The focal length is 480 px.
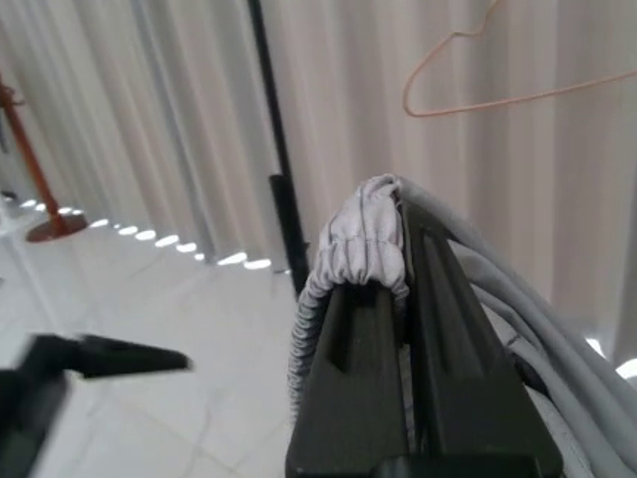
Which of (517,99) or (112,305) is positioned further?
(112,305)

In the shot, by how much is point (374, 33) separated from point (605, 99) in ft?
2.17

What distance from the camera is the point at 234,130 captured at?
1.89m

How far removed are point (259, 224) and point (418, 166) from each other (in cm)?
81.8

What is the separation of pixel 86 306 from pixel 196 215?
0.62m

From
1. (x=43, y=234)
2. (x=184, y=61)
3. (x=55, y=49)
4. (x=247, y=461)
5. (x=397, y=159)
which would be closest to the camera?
(x=247, y=461)

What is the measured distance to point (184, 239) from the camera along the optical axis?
8.093 feet

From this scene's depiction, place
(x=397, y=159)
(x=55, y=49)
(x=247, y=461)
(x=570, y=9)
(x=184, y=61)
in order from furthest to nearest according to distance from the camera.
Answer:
(x=55, y=49)
(x=184, y=61)
(x=397, y=159)
(x=247, y=461)
(x=570, y=9)

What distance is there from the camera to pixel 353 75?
1472 millimetres

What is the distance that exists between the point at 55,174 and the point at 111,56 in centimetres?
121.8

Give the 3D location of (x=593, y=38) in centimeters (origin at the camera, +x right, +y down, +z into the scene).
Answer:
(61.6, -44.9, 101.9)

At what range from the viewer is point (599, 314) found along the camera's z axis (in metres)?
1.27

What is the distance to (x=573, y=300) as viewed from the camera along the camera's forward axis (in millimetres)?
1317

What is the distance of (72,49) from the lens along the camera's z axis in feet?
7.59

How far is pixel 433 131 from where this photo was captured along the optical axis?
54.51 inches

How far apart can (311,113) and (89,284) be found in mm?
1415

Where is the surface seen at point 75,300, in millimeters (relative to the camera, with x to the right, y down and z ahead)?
(-1096, 280, 2222)

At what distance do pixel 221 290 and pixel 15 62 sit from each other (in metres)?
1.87

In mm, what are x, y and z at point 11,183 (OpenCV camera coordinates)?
(-2139, -390, 3441)

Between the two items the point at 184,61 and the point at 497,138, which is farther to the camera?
the point at 184,61

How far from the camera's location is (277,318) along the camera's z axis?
179.4 centimetres

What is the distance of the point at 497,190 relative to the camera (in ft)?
4.36

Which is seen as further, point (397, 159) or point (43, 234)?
point (43, 234)
